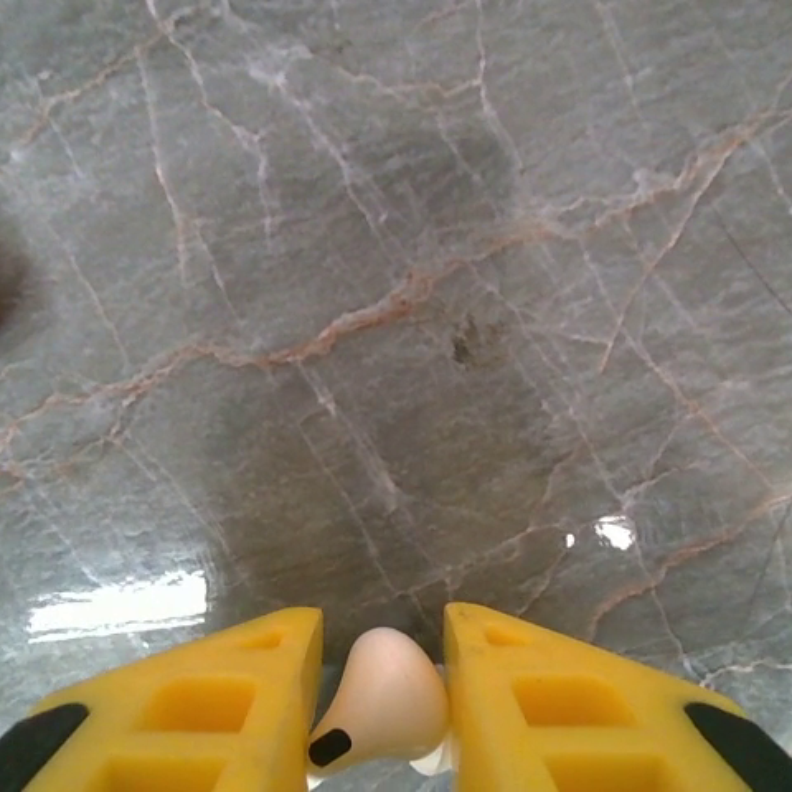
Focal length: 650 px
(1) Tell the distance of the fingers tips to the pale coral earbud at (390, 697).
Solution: 1.0 cm
